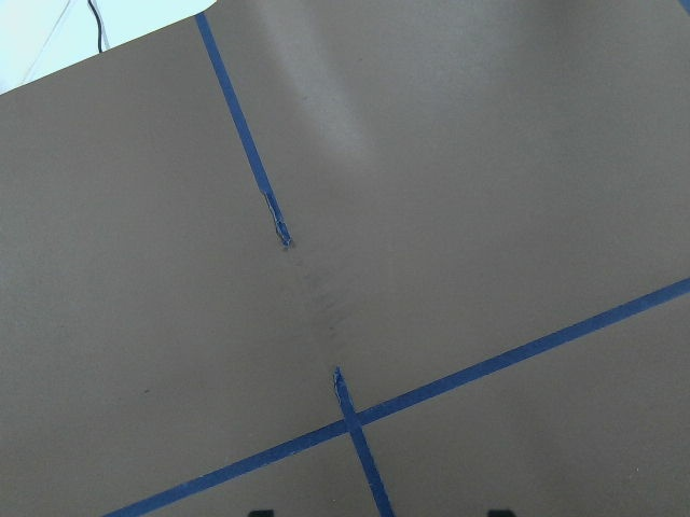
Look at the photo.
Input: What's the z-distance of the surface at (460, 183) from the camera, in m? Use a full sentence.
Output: The surface at (460, 183) has a depth from the camera of 0.415 m.
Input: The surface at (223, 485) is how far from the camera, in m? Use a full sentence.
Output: Looking through the camera, the surface at (223, 485) is about 0.376 m away.
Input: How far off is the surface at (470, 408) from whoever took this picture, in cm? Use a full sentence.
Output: In this image, the depth of the surface at (470, 408) is roughly 37.1 cm.
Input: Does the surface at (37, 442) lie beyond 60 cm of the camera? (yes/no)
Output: No
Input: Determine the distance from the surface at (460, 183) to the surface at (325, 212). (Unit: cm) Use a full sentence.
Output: distance from the surface at (460, 183) to the surface at (325, 212) is roughly 11.5 cm
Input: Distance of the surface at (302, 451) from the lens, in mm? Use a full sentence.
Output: From the viewpoint of this photo, the surface at (302, 451) is 376 mm away.
